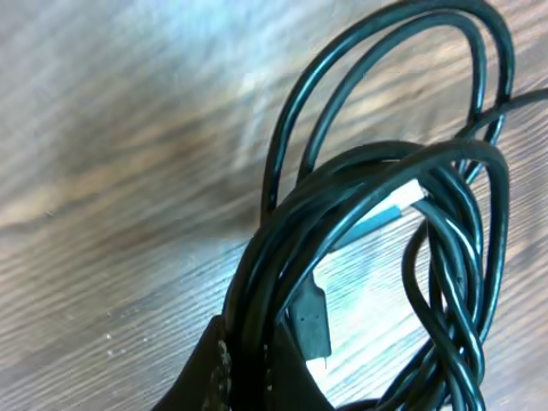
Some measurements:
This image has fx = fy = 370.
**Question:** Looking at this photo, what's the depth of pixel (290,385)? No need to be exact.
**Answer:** Around 0.06 metres

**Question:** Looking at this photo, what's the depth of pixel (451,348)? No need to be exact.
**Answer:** Around 0.12 metres

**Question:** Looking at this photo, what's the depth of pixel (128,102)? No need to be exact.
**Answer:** Around 0.16 metres

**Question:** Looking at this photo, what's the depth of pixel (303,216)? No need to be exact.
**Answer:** Around 0.09 metres

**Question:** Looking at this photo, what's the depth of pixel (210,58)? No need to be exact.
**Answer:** Around 0.16 metres

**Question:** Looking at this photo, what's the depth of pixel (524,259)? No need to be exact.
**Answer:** Around 0.24 metres

